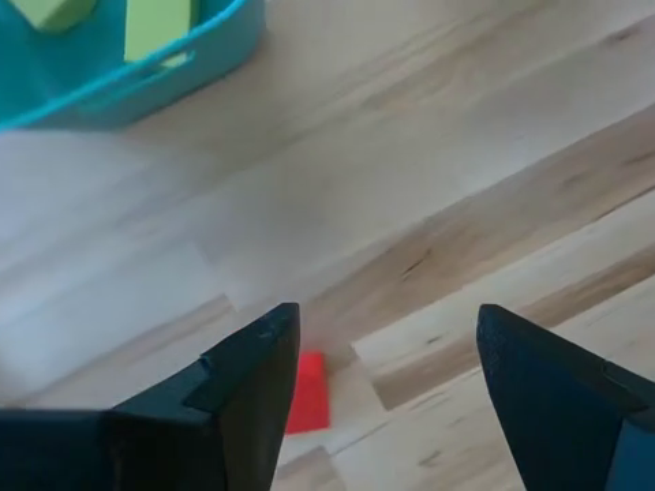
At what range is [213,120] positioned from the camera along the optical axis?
227 millimetres

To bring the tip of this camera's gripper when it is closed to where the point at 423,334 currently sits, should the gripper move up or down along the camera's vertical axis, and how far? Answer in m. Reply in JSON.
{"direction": "down", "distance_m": 0.028}

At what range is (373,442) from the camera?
24.1 cm

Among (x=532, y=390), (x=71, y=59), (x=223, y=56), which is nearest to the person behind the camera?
(x=532, y=390)

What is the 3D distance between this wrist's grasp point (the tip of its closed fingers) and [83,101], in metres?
0.132

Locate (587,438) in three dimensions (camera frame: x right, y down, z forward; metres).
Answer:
(0.039, 0.029, 0.063)

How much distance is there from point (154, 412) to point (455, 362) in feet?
0.672

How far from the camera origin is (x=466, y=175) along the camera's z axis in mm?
229

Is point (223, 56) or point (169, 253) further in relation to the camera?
point (169, 253)

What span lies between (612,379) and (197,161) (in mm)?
205

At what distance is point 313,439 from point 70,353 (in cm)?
13.4

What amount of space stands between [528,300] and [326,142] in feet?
0.454

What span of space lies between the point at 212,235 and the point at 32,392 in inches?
4.89

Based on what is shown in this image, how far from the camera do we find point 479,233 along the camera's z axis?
0.232 metres

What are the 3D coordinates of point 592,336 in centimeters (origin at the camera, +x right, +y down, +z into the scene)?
(14.9, 5.1, 23.7)

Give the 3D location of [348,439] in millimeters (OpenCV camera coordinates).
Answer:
(12, 107, 241)

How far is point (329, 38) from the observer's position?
8.82 inches

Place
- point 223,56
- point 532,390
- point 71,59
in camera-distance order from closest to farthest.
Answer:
1. point 532,390
2. point 223,56
3. point 71,59

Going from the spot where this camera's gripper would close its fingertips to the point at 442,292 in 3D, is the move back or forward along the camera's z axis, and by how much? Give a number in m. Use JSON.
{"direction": "forward", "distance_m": 0.126}

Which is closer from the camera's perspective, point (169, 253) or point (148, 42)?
point (148, 42)

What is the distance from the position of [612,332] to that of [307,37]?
0.229 m

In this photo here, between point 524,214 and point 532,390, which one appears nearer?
point 532,390

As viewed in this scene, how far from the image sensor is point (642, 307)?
0.774 feet

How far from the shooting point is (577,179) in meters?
0.230

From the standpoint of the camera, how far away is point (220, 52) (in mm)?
184

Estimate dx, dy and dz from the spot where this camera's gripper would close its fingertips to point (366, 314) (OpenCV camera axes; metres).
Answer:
(0.004, 0.017, 0.126)

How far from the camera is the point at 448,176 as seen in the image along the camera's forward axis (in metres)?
0.229
